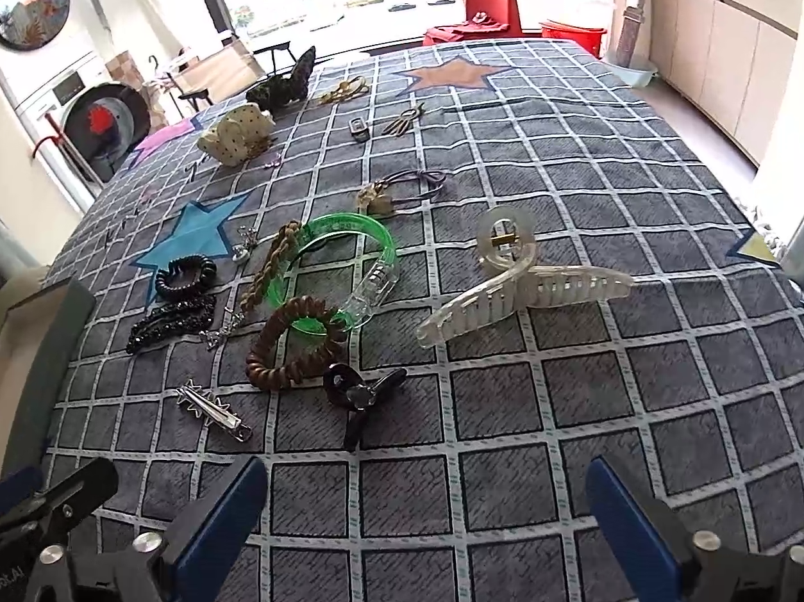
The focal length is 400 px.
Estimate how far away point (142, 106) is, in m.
1.235
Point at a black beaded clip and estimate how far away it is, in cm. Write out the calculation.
Location: (348, 392)
Endpoints: (324, 373), (372, 407)
Size in pixels = √((372 - 324)² + (407 - 373)²) = 59 px
Actual size ≈ 2.6 cm
Depth = focal length × actual size / size in pixels = 400 × 2.6 / 59 = 17.6 cm
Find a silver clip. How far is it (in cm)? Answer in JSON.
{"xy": [195, 398], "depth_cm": 19.0}
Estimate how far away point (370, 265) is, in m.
0.222
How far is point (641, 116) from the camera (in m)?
0.288
